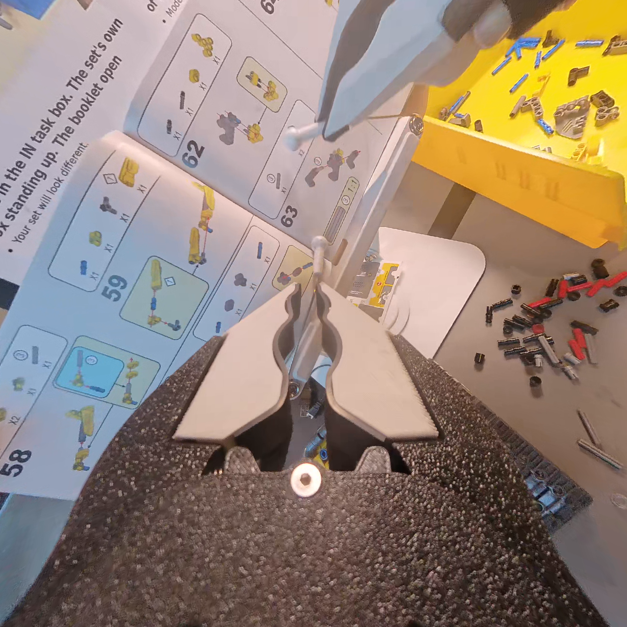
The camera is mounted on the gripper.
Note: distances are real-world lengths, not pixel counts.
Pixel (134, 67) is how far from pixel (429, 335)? 29.8 cm.
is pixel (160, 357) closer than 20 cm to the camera Yep.
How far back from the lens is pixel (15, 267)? 12.0 cm.
